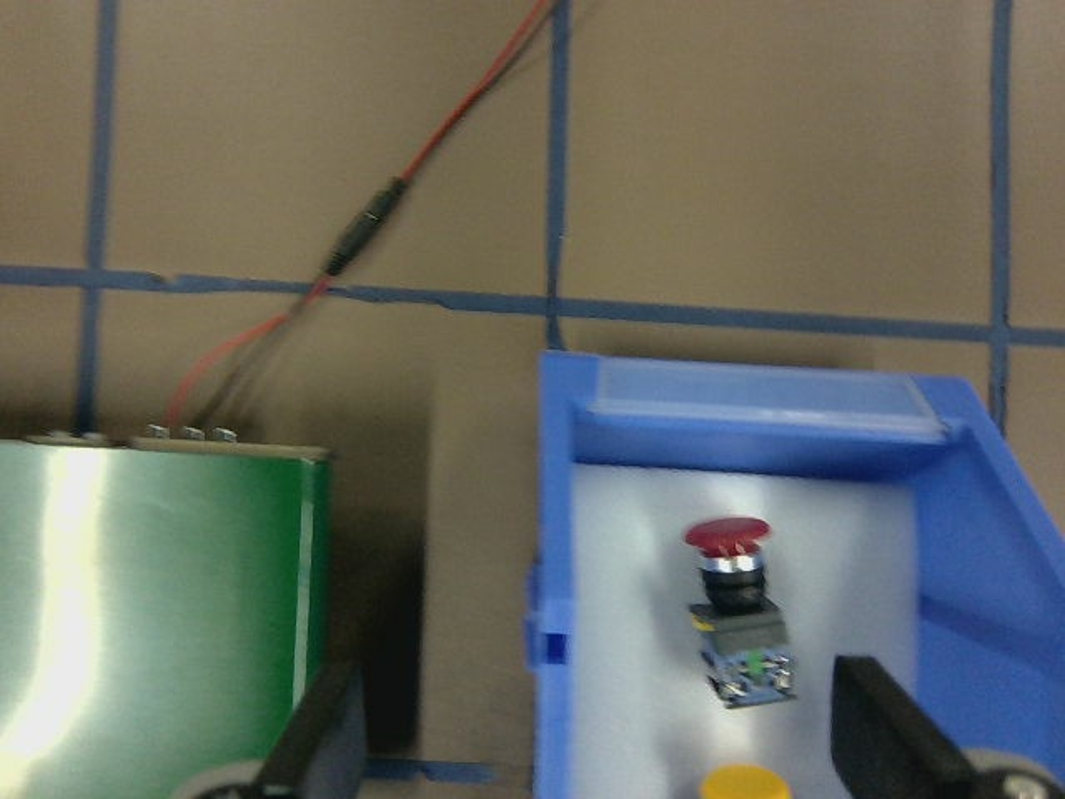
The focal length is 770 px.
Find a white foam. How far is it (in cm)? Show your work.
Pixel: (653, 728)
Endpoints: (743, 475), (743, 761)
Size in pixels = 761 - 475 = 286 px
Physical size ~ 13.6 cm
Distance = focal length * physical size / size in pixels = 770 * 13.6 / 286 = 36.6 cm
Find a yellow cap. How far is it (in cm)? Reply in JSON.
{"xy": [744, 774], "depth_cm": 35.6}
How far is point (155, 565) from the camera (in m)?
0.326
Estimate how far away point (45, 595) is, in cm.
32.5
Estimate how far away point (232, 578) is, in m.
0.327
